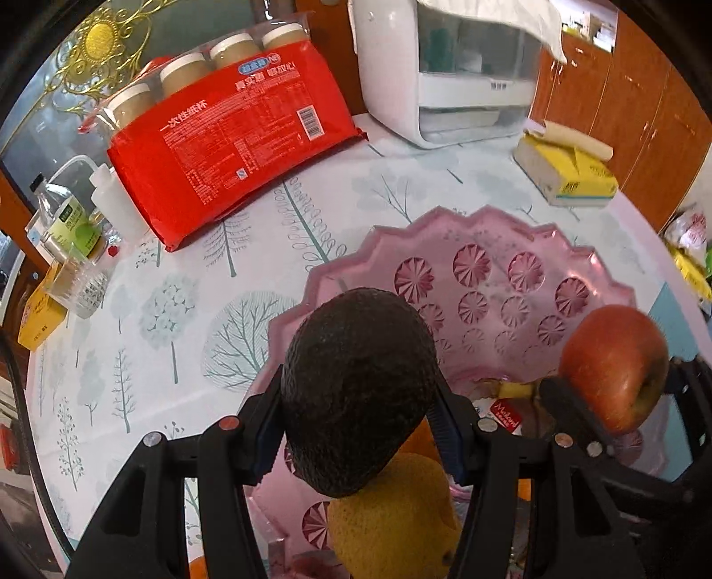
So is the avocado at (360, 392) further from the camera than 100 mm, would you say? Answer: no
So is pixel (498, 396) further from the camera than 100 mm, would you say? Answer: yes
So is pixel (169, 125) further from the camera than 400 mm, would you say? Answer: no
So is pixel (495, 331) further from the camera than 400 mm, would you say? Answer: no
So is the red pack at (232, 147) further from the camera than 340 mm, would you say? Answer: no
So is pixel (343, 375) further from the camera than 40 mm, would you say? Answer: yes
